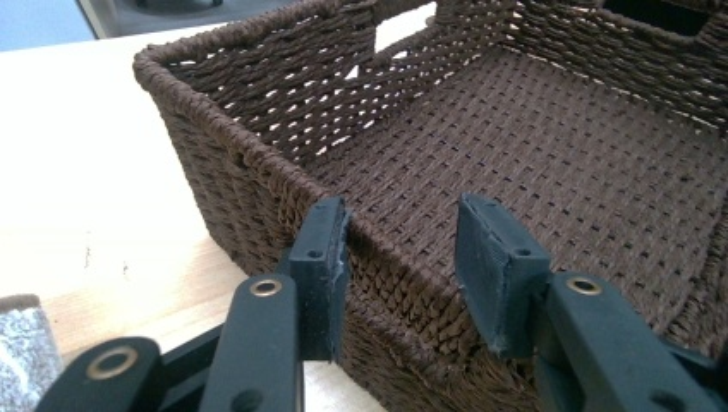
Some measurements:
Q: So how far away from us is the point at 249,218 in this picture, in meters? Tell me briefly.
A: 0.175 metres from the camera.
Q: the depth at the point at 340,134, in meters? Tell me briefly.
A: Maybe 0.289 metres.
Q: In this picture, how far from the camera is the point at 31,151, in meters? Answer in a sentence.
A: That's 0.279 metres.
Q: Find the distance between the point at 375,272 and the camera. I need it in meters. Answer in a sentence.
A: That's 0.110 metres.
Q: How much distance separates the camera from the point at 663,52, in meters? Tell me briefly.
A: Estimated at 0.337 metres.
